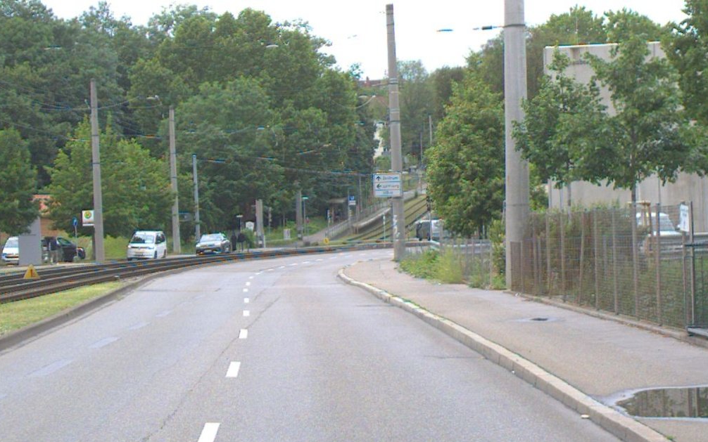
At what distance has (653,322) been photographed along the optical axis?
33.6 meters

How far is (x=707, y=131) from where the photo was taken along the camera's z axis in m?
48.1

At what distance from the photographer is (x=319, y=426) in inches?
739

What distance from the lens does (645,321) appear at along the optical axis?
111 feet

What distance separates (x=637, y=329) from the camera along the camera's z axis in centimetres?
3261
